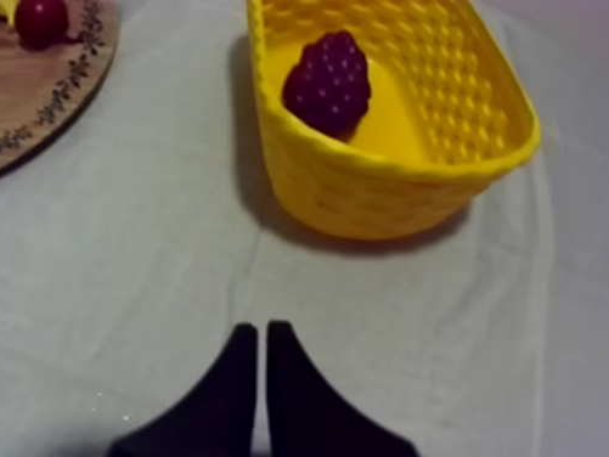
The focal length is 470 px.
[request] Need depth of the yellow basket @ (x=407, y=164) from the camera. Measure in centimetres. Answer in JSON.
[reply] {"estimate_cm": 22.1}
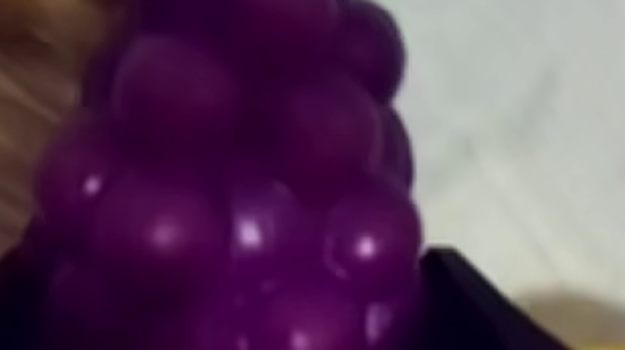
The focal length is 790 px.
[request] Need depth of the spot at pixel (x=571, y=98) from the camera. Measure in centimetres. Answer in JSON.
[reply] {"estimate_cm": 38.5}
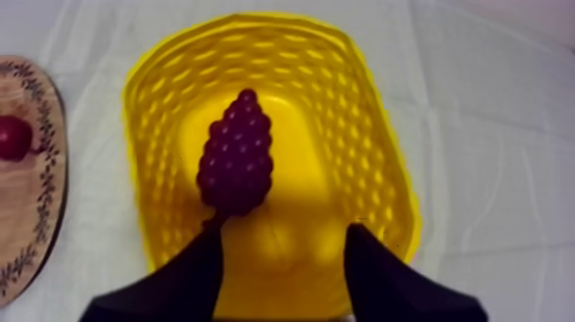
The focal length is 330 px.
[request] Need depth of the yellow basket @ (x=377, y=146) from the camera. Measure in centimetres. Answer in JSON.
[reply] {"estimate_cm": 25.1}
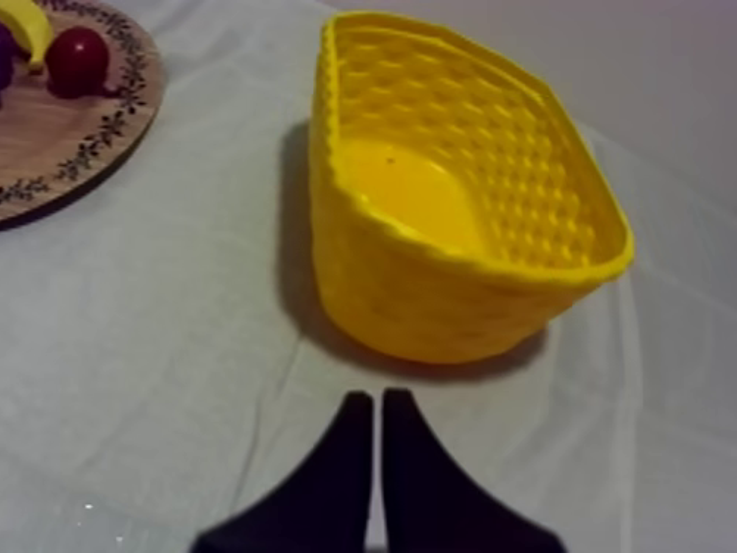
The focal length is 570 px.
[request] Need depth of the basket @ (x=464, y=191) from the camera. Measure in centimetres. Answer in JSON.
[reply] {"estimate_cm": 44.0}
